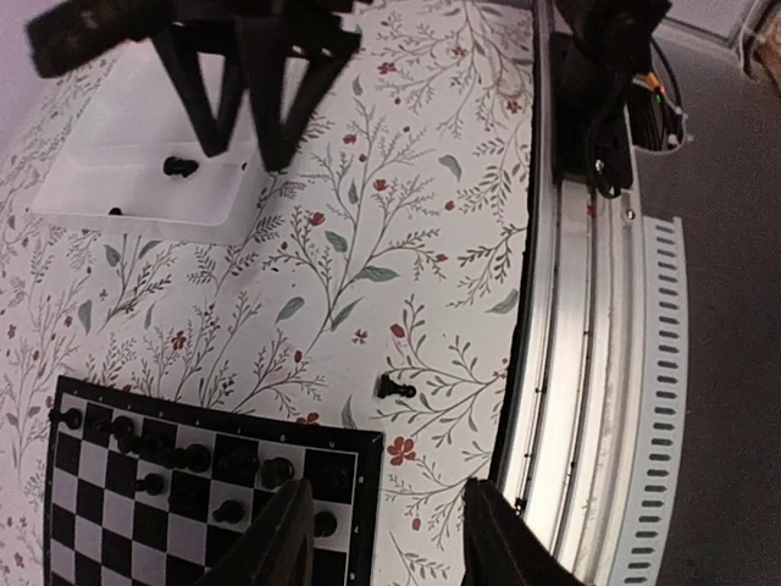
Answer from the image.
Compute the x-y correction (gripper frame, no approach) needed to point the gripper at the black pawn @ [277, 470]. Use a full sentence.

Aligning the claw with the black pawn @ [277, 470] in the gripper's frame takes 6.8cm to the left and 11.6cm down.

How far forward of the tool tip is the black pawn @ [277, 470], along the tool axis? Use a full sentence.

Only counting the approach direction, the black pawn @ [277, 470] is forward of the fingertip plane by 10.0cm.

